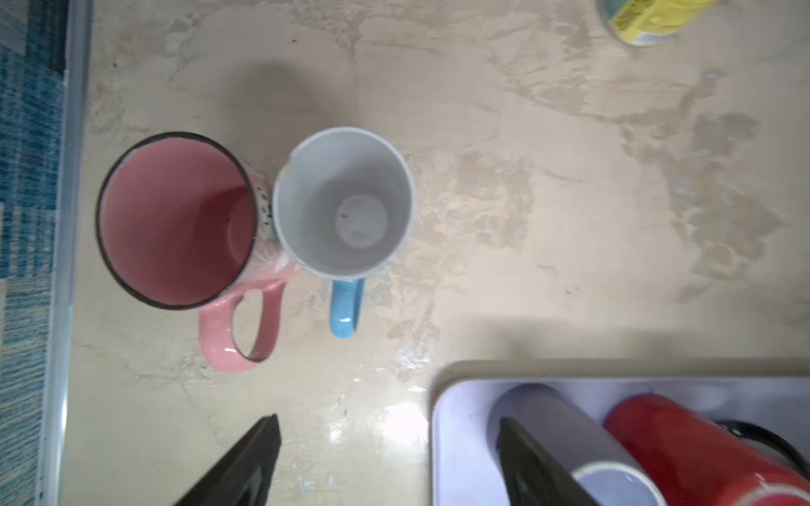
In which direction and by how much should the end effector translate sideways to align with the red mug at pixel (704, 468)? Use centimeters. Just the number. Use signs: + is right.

20.4

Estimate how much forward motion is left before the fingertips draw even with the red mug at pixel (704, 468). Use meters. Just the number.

0.039

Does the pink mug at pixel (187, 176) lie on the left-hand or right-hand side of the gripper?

left

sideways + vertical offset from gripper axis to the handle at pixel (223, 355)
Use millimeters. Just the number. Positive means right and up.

[-90, -34]

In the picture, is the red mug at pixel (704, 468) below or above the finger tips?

below

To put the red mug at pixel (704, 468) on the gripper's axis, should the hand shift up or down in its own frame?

down

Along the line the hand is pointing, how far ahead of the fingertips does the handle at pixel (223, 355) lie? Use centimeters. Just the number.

5.4

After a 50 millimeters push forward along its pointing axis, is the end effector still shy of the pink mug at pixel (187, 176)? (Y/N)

Y

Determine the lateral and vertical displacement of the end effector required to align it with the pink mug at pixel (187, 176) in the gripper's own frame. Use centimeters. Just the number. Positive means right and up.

[-12.4, 4.4]

